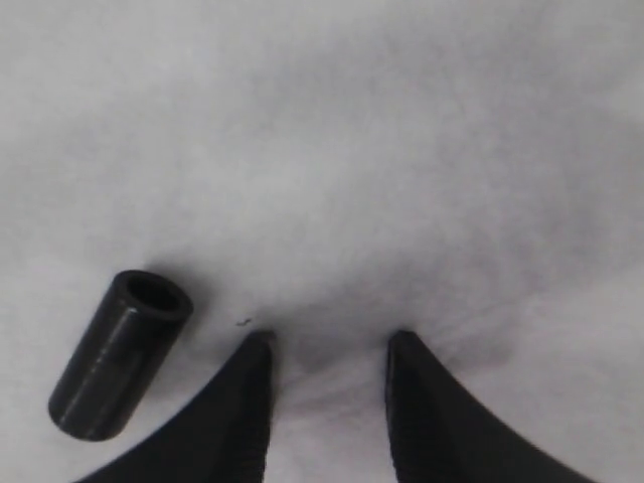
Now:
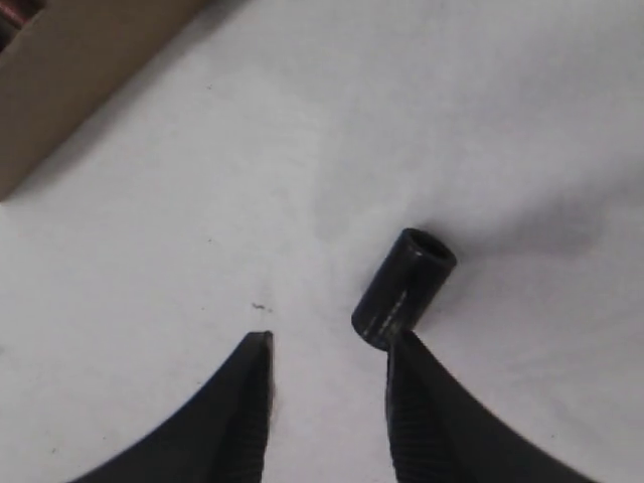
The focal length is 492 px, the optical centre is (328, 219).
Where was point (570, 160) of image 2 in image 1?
[330, 181]
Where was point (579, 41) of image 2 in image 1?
[336, 36]
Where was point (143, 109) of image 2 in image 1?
out of view
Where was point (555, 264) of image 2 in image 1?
[318, 305]
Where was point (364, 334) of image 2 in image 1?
[62, 424]
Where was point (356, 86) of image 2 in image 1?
[49, 62]
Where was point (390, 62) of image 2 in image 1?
[98, 34]
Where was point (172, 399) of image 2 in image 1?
out of view
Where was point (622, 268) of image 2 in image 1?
[388, 307]
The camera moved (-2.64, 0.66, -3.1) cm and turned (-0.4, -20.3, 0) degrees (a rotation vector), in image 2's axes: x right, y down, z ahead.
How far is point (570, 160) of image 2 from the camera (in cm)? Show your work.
Same point in image 1: (330, 181)
Lens distortion: small
With the camera's turn undone = (330, 181) rotated by (0.4, 20.3, 0) degrees = (512, 175)
Shift in x = 512 - 570 = -58 px
Pixels from centre = 512 - 328 = 184 px
Depth = (focal length · move right - pixels from centre · move ahead) / shift = (492 · (-2.64) - 184 · (-3.1)) / (-58) = (-1298.88 - (-570.4)) / (-58) = -728.48 / (-58) = 12.6 cm
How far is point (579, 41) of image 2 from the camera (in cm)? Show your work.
Same point in image 1: (336, 36)
Lens distortion: small
With the camera's turn undone = (336, 36) rotated by (0.4, 20.3, 0) degrees = (519, 19)
Shift in x = 519 - 579 = -60 px
Pixels from centre = 519 - 328 = 191 px
Depth = (focal length · move right - pixels from centre · move ahead) / shift = (492 · (-2.64) - 191 · (-3.1)) / (-60) = (-1298.88 - (-592.1)) / (-60) = -706.78 / (-60) = 11.8 cm
